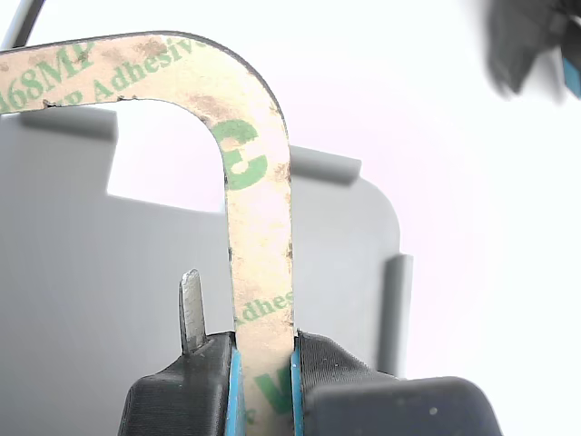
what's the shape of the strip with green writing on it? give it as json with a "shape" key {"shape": "curved hook"}
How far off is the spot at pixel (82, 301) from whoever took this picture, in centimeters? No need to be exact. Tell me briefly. Estimated at 30cm.
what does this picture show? a gripper is holding a flat, bent strip with beige backing and green printing, above a grey object on a bright white surface.
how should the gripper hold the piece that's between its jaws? keep a steady grip on its straight section and avoid scraping or peeling the printed backing.
